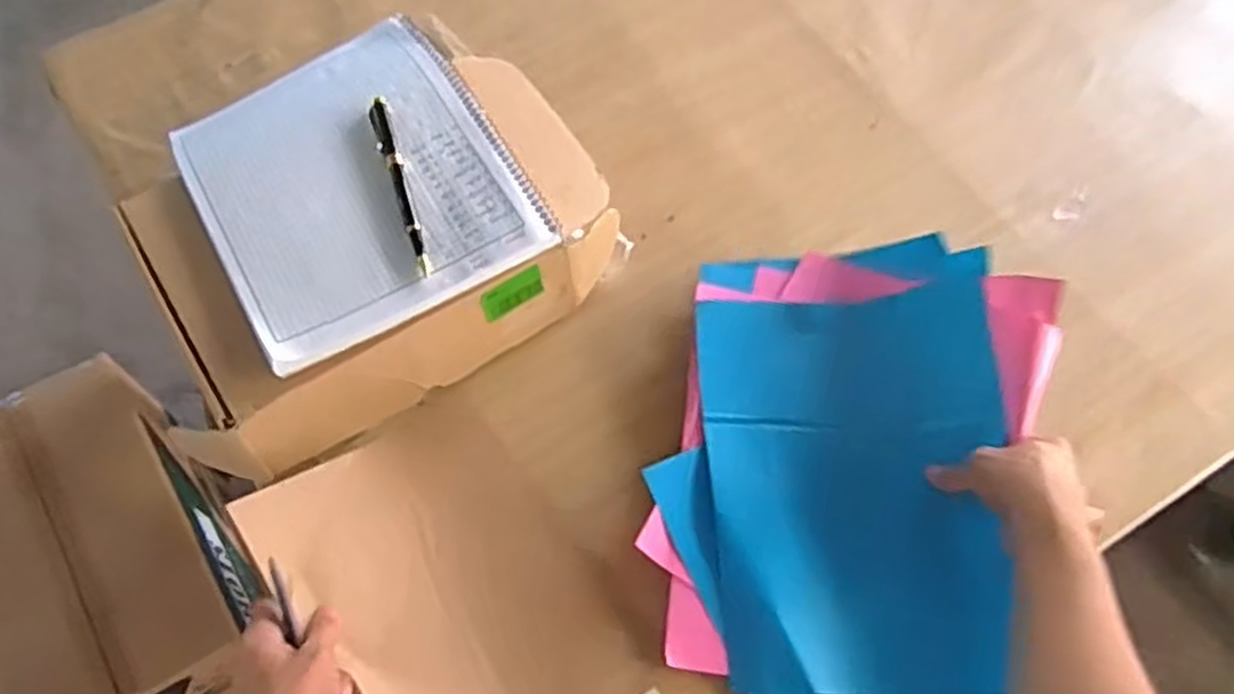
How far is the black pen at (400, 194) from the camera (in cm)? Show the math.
Edge pixels: (374, 99), (426, 276)
True span across the line of sight ≈ 13.1 cm
Span in the image = sqrt((426 - 374)^2 + (276 - 99)^2) = 184 px
Focal length ≈ 850 px
Depth = focal length * true span / span in the image = 850 * 13.1 / 184 = 60.5 cm
